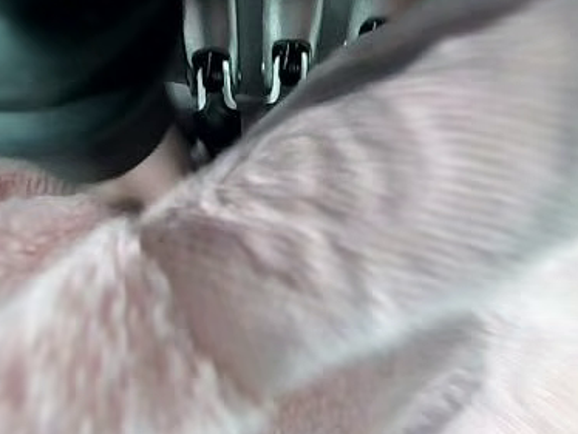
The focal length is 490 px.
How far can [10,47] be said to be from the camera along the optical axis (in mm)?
77

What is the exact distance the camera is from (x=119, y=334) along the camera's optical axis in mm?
107

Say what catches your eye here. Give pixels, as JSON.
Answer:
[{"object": "towel", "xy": [397, 250]}]

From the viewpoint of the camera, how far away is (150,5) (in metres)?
0.09

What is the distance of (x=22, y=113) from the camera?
93 mm

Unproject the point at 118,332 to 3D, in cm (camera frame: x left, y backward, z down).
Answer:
(3.8, -10.7, 2.5)

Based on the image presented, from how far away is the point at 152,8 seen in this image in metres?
0.09

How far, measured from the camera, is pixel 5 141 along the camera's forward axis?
96 mm

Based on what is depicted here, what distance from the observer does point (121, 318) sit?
107mm

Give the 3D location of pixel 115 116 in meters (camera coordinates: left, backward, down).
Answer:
(0.038, -0.102, -0.022)

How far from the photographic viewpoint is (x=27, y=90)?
8.7 cm
